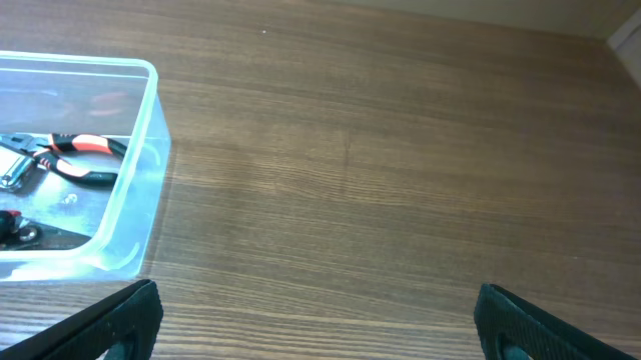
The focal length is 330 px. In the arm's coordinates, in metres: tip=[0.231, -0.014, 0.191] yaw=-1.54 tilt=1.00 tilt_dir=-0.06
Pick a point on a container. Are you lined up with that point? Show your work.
Container: pixel (67, 94)
Going straight down, the gripper lands at: (285, 353)
Error right in the image ≈ -0.226 m
Error up in the image ≈ 0.215 m
Image right, in the arm's axes = (cos(yaw), sin(yaw)) = (cos(-1.54), sin(-1.54)) = (0.031, -1.000)
Image up, in the arm's axes = (-sin(yaw), cos(yaw)) = (1.000, 0.031)
Move = error right × image right + error up × image up = -0.226 × (0.031, -1.000) + 0.215 × (1.000, 0.031) = (0.208, 0.233) m
New position = tip + move = (0.231, -0.014) + (0.208, 0.233) = (0.439, 0.219) m
Distance to move = √(0.208² + 0.233²) = 0.312 m
Lined up (within 0.02 m)? 0.312 ≥ 0.02, so no
